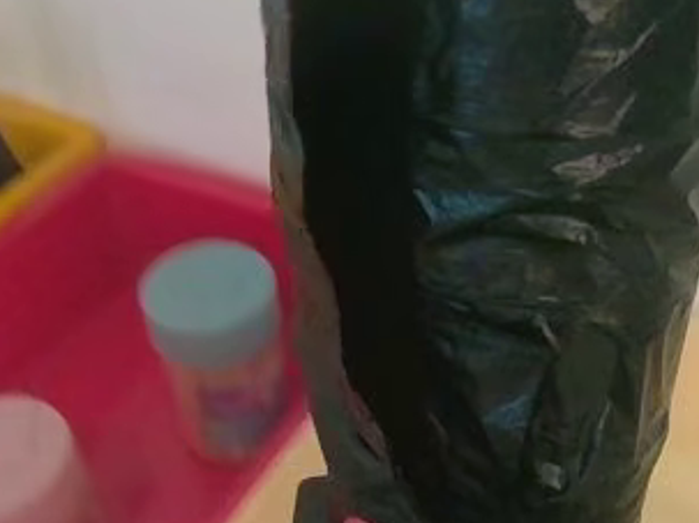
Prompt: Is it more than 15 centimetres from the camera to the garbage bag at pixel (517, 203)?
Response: No

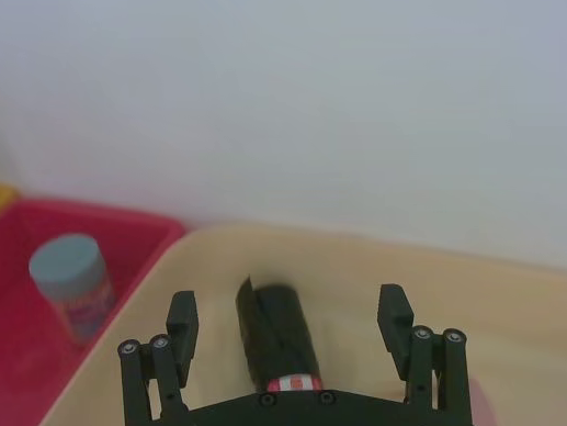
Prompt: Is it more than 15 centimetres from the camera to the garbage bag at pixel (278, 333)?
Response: Yes

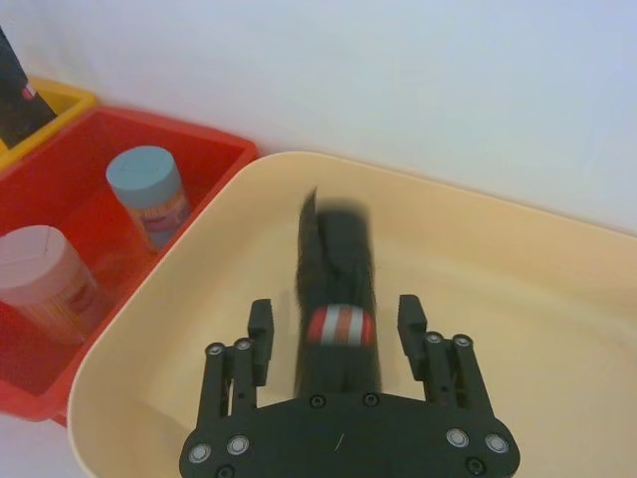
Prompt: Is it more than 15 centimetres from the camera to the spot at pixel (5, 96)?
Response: Yes

